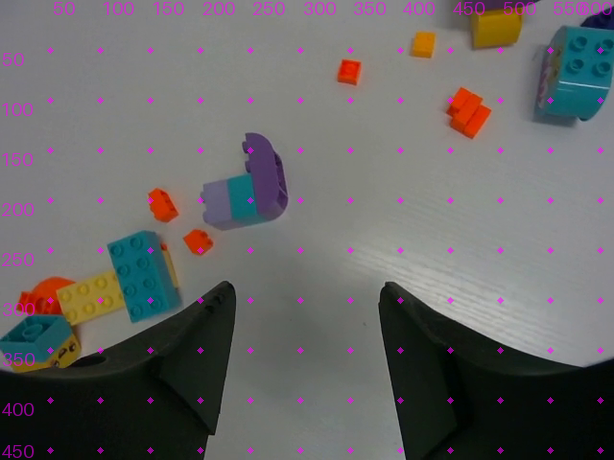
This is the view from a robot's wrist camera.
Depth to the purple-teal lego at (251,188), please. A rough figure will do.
273 millimetres.
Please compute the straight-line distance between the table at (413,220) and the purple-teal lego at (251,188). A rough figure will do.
122 millimetres.
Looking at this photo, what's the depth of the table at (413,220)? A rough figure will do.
283 millimetres.
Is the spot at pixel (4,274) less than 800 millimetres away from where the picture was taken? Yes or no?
Yes.
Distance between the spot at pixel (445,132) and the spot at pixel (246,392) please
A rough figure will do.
250 millimetres.
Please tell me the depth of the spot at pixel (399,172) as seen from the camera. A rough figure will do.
290 millimetres.
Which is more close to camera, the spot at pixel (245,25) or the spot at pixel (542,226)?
The spot at pixel (542,226).
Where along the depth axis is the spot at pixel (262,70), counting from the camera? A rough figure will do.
319 millimetres.
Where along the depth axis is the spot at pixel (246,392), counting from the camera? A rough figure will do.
283 millimetres.
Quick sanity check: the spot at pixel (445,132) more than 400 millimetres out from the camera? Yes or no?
No.
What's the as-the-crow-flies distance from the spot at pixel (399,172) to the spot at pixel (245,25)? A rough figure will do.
189 millimetres.
